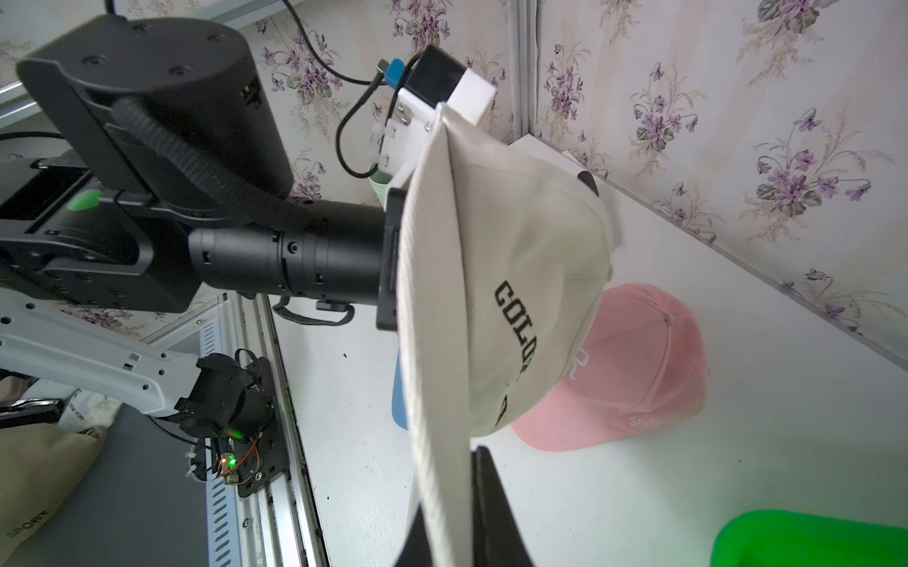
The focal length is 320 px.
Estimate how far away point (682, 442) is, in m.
0.389
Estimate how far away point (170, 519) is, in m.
0.451
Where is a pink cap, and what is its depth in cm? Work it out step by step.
Pixel: (633, 363)
Edge pixels: (585, 448), (685, 305)
Apparent size = sqrt((685 - 585)^2 + (448 - 305)^2) = 174 px
True size ≈ 20.4 cm
Distance from the camera = focal length * true size / apparent size = 320 * 20.4 / 174 = 37.5 cm
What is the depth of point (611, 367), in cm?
36.4
